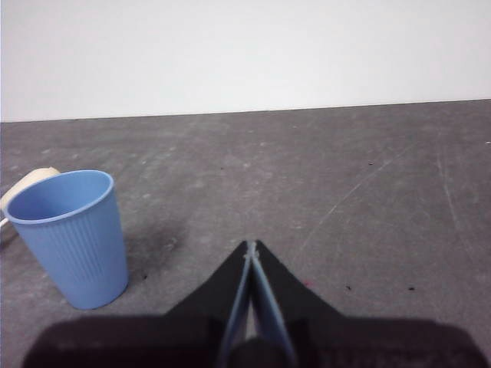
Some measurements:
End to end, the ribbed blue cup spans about 0.118 metres.
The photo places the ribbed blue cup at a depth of 0.294 metres.
